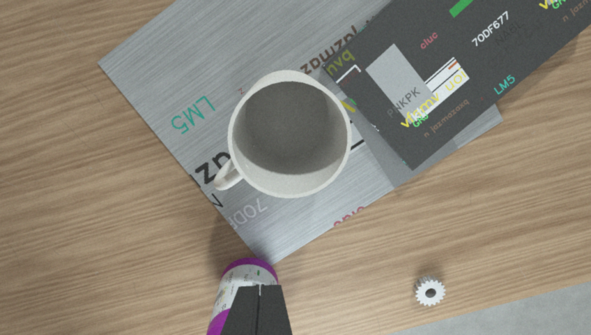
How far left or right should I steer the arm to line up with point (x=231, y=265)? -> 4.8cm to the left
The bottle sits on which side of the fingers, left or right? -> left
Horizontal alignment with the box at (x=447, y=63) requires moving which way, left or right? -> right
